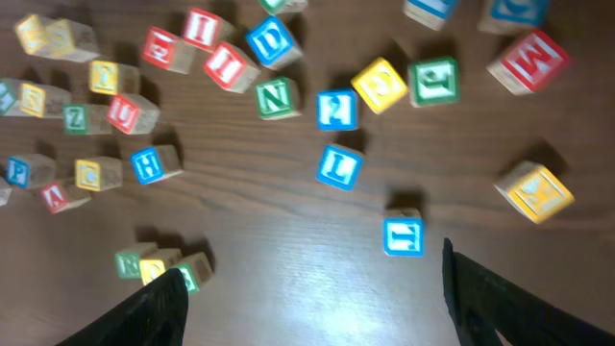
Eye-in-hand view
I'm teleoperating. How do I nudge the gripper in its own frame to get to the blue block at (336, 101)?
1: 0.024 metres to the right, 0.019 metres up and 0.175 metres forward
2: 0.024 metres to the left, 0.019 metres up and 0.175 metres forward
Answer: 1: 0.024 metres to the right, 0.019 metres up and 0.175 metres forward
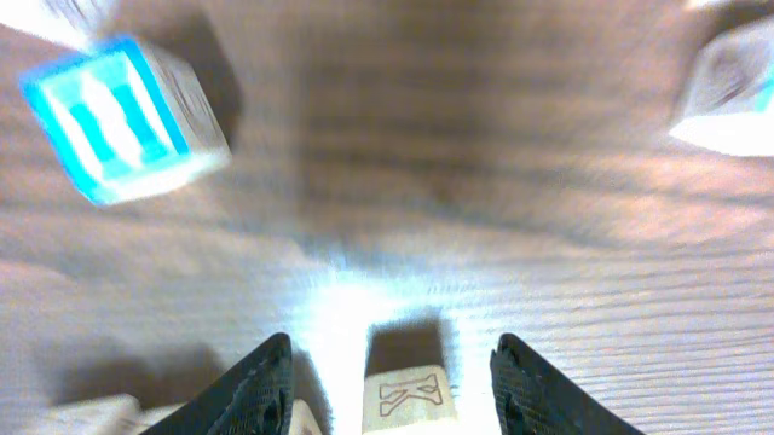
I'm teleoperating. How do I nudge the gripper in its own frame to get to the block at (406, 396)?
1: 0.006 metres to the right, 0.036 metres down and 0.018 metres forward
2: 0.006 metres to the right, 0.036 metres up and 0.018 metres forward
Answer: 1: 0.006 metres to the right, 0.036 metres down and 0.018 metres forward
